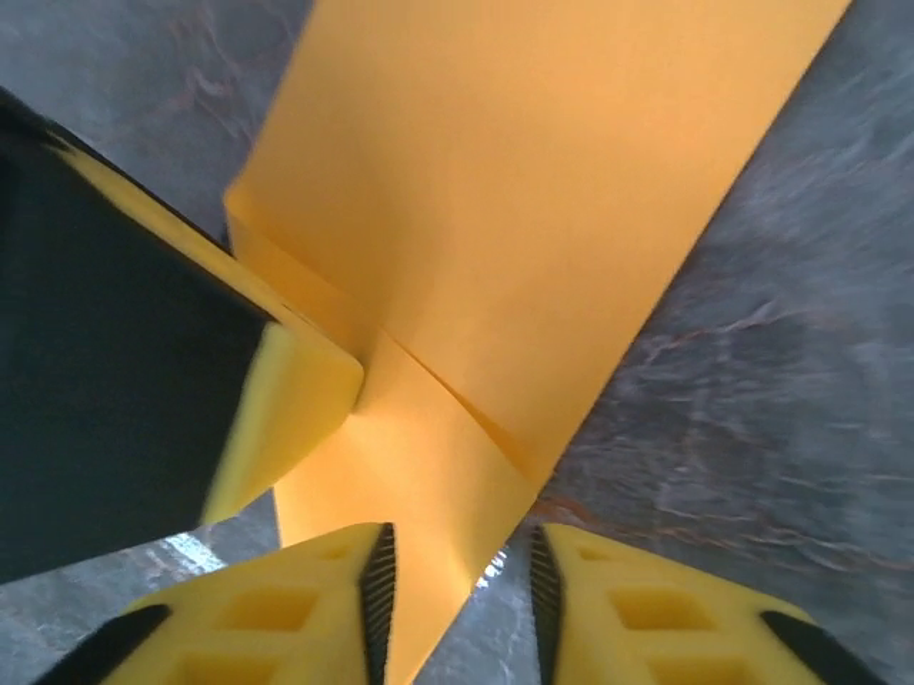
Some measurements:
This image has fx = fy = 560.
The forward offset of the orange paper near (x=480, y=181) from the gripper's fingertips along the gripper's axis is 4.2 cm.
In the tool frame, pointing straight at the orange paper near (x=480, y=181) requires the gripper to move up.
